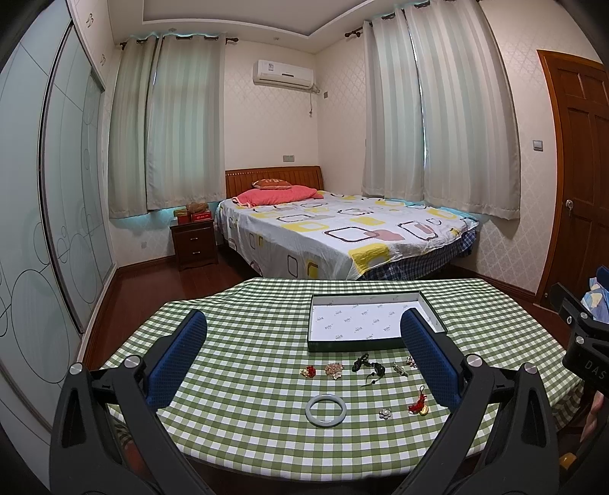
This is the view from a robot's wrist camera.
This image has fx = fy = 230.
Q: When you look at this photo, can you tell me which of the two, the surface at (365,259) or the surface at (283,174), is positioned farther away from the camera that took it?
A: the surface at (283,174)
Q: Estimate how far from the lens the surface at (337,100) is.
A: 265 cm
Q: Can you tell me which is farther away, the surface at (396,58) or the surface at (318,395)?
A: the surface at (396,58)
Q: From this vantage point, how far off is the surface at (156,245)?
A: 226 cm
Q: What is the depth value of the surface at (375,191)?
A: 239 cm
